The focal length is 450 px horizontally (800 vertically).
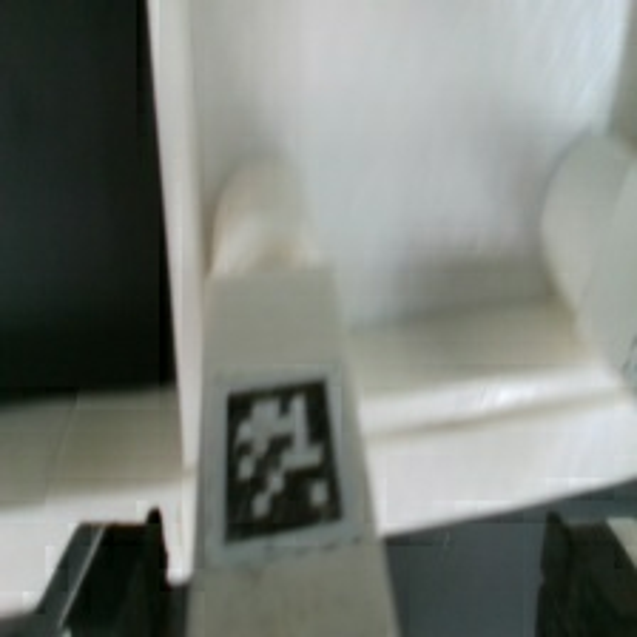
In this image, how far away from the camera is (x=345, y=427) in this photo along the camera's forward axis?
83mm

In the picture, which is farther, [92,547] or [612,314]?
[612,314]

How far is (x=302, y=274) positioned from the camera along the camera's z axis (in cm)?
10.5

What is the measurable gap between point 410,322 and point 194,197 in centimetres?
8.0

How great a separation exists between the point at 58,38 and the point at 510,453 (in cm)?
15.3

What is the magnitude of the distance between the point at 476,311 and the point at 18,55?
0.149m

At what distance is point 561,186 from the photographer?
15.2 cm

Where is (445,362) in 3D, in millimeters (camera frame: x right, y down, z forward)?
(40, 9, 147)

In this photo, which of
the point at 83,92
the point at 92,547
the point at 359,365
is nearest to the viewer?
the point at 92,547

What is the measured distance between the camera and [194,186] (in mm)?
117

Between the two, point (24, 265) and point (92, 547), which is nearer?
point (92, 547)

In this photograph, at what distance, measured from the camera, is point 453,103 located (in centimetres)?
14.2

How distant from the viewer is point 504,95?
14.4 cm

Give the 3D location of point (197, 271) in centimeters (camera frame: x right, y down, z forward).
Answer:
(-3.3, -0.6, 11.9)

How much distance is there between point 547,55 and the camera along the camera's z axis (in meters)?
0.143

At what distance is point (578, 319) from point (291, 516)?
0.112 meters

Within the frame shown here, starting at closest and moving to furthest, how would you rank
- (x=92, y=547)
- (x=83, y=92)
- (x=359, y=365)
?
(x=92, y=547) → (x=83, y=92) → (x=359, y=365)

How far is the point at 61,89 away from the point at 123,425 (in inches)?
2.27

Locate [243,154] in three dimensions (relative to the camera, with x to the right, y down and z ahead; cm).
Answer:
(-2.4, -2.7, 13.4)

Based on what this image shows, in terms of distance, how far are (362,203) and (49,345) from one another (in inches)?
4.04

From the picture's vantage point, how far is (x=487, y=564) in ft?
0.679

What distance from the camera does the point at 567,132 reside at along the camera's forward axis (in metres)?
0.152
